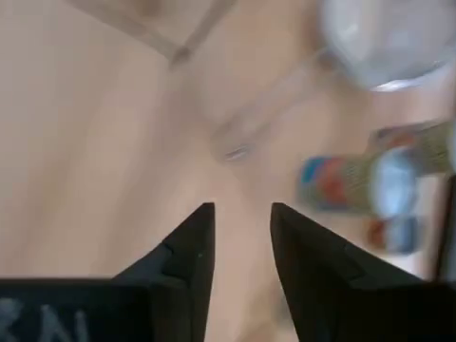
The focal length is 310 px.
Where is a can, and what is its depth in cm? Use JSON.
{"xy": [356, 184], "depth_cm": 29.0}
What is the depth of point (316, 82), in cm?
38.2
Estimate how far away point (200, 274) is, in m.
0.08
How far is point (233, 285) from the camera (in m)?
0.32
